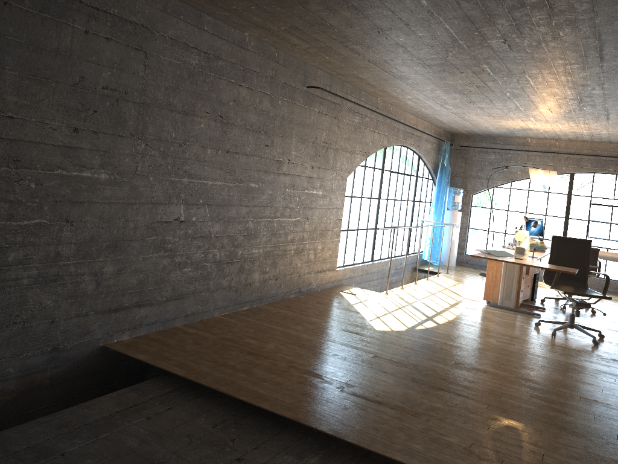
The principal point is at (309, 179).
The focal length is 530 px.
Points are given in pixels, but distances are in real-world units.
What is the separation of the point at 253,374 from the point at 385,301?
2.99 meters

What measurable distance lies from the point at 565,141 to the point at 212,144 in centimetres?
730

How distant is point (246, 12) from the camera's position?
4082 millimetres

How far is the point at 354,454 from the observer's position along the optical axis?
2.76m

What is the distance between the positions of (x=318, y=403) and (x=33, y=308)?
181cm

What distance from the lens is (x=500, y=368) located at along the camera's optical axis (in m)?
4.20

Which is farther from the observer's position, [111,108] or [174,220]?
[174,220]

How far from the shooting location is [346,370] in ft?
12.3

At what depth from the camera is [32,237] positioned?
3.17m

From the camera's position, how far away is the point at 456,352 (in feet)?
14.8

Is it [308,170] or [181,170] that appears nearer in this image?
[181,170]

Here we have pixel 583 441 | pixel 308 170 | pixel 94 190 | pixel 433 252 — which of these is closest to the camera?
pixel 583 441

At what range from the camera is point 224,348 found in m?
3.92

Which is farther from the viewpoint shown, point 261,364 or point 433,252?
point 433,252

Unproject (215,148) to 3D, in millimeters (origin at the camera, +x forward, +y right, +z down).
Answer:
(4502, -788, -264)

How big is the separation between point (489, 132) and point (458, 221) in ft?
5.81

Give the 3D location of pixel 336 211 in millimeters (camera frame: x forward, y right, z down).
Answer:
(6542, 337, 387)

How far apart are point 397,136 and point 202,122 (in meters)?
4.30

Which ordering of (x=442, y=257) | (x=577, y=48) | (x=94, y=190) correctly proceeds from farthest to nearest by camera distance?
1. (x=442, y=257)
2. (x=577, y=48)
3. (x=94, y=190)

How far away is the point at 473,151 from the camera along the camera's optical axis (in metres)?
10.2

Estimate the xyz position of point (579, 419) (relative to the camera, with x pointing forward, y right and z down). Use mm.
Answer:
(3372, 1713, 1514)

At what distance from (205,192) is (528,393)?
2866 millimetres

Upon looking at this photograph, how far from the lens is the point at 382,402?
3.28 metres
